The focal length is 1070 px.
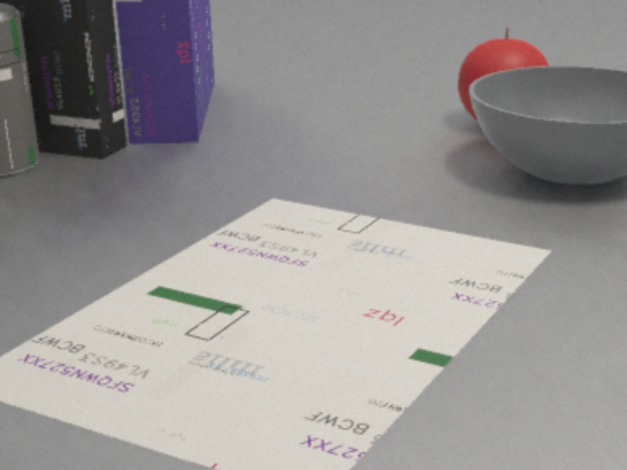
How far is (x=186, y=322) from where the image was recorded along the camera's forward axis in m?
0.597

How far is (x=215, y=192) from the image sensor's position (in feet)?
2.598

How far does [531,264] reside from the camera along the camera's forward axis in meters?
0.658

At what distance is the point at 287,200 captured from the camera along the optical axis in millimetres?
773

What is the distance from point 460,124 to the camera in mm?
940

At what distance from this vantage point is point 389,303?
0.613 m

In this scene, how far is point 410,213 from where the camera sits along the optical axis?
744mm

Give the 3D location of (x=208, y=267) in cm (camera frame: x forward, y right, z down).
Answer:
(66.5, -6.4, 2.1)

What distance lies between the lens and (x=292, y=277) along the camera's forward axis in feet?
2.129

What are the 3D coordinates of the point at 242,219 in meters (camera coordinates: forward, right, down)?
(0.739, -0.048, -0.010)

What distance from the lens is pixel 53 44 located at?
84.4 centimetres

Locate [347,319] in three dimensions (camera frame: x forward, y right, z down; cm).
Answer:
(59.5, 1.9, 4.7)
